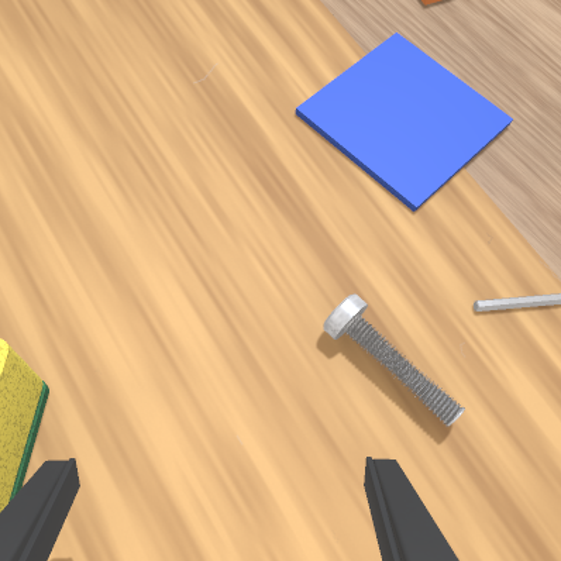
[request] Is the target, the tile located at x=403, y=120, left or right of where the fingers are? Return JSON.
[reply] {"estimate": "right"}
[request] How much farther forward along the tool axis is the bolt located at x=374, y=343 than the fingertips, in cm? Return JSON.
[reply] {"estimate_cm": 5.6}
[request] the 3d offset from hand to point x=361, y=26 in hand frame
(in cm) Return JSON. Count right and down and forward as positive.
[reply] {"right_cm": 5.1, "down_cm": -9.9, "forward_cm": 17.1}
